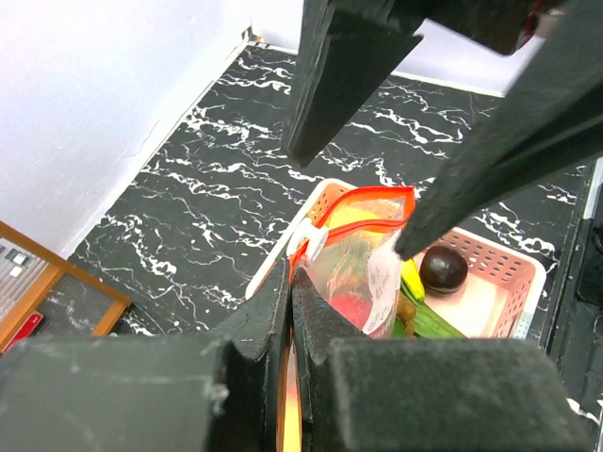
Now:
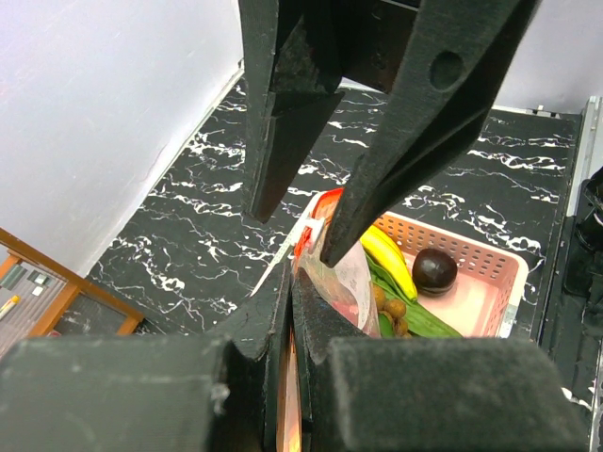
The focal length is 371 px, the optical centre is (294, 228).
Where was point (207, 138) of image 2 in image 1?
[206, 114]
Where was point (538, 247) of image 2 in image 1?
[552, 249]
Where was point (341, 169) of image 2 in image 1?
[347, 155]
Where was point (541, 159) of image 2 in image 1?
hidden
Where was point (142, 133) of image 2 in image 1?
[136, 104]
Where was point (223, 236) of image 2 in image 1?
[219, 220]
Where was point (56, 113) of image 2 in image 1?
[40, 76]
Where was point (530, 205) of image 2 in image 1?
[546, 205]
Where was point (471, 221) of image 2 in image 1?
[483, 218]
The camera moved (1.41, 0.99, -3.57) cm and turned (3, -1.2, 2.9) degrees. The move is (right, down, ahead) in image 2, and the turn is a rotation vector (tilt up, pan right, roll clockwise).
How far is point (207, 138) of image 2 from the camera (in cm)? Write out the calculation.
Same point in image 1: (206, 114)
Lens distortion: small
Without the rotation = (206, 114) rotated by (-3, 1.2, -2.9) degrees = (210, 140)
Disparity in x = 210 − 207 = 3 px, too small to triangulate
Depth ≈ 80.8 cm
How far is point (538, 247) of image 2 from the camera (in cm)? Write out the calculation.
Same point in image 1: (552, 249)
Lens distortion: small
Without the rotation = (552, 249) rotated by (-3, 1.2, -2.9) degrees = (566, 255)
Disparity in x = 566 − 538 = 28 px
Pixels from centre = 566 − 294 = 272 px
Depth = (focal length × move right − pixels from centre × move ahead) / disparity = (371 × 1.41 − 272 × (-3.57)) / 28 = (523.11 − (-971.04)) / 28 = 1494.15 / 28 = 53.4 cm
